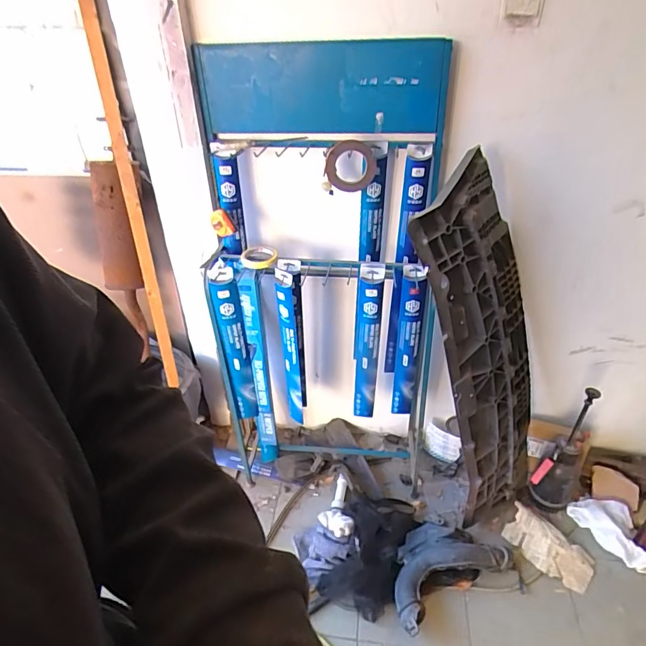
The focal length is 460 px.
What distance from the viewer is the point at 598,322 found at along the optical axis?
139.3cm

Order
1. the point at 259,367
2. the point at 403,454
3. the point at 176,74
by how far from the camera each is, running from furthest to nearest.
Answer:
the point at 403,454 > the point at 259,367 > the point at 176,74

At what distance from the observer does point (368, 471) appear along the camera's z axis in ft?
5.31

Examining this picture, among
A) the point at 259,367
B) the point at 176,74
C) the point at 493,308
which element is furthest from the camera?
the point at 259,367

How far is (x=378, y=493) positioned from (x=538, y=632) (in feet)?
1.87

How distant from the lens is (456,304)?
3.797 feet

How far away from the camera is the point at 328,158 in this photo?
43.01 inches

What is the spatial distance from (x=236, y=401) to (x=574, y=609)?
3.713ft

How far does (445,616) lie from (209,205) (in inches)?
50.91

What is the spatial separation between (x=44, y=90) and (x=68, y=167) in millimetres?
213

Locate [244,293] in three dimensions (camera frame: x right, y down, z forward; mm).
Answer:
(-206, -76, 1200)

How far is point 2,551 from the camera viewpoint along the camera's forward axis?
17.5 centimetres

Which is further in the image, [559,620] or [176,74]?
[559,620]

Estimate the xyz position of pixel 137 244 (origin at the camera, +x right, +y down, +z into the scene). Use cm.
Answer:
(-54.6, -23.0, 135.0)

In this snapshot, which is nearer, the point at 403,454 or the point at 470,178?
the point at 470,178

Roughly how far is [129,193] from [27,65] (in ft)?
1.54

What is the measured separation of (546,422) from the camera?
1572 mm

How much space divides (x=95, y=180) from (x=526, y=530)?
5.614 feet

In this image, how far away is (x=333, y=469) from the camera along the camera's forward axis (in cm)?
161.9

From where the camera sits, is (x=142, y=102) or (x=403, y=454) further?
(x=403, y=454)

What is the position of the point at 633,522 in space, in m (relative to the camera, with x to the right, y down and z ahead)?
(0.992, 0.635, 1.466)

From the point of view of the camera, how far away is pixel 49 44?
120.9cm

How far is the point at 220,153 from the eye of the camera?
1.10m
